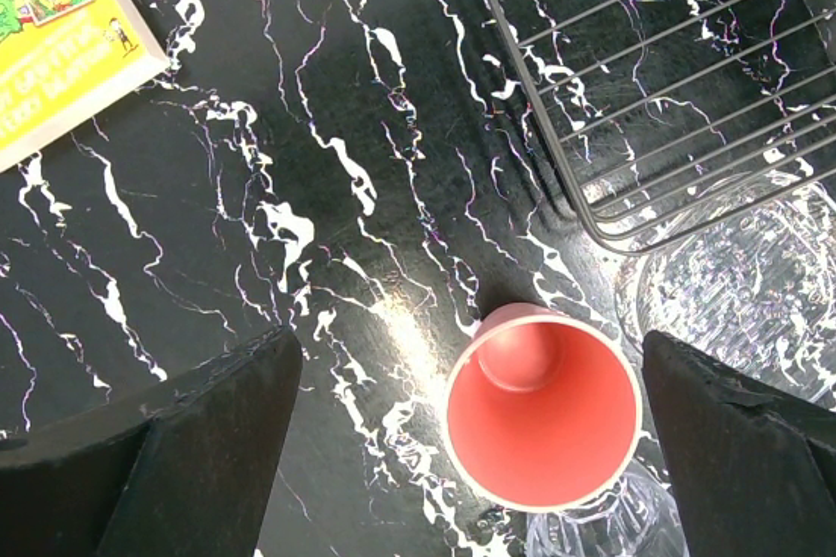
True or false: from the camera, it is false that the orange-green book near (76, 47) is right of the salmon-pink cup near (541, 429)? Return JSON.
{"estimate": "true"}

Would shoving the dish rack near (706, 43) leftward bring it closer to the middle of the picture? Return JSON.
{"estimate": "yes"}

On a mirror-reversed display of this view, which side of the orange-green book near (76, 47) would the salmon-pink cup near (541, 429) show up on, left or right? Return JSON.
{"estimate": "left"}

